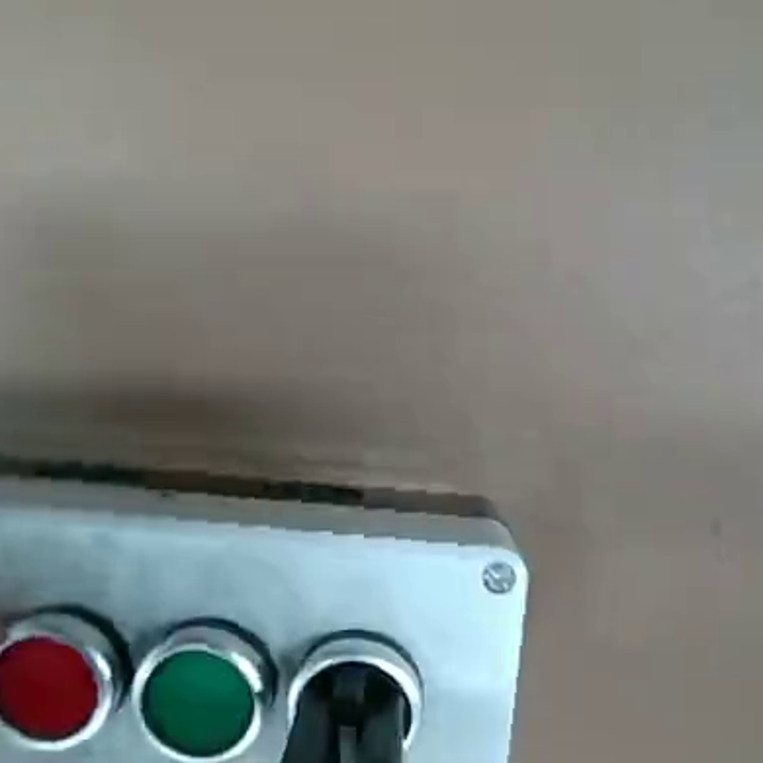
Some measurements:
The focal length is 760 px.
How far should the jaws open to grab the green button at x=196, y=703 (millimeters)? About 23 mm.
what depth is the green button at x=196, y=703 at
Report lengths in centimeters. I'd estimate 15.8 cm.
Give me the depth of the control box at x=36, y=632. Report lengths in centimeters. 15.6 cm or so.
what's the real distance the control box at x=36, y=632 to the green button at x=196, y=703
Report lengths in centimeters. Best guess: 3.6 cm.
